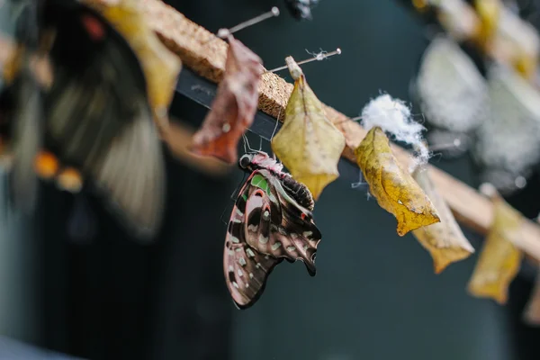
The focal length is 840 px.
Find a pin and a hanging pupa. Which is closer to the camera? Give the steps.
Pin: at (314, 58), depth ≈ 23.2 cm
Hanging pupa: at (308, 138), depth ≈ 21.0 cm
Comparison: 21.0 < 23.2
Closer to the camera: hanging pupa
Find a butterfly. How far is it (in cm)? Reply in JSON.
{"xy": [266, 229], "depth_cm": 20.8}
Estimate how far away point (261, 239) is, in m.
0.208
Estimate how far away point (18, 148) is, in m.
0.245
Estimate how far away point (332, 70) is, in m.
0.257
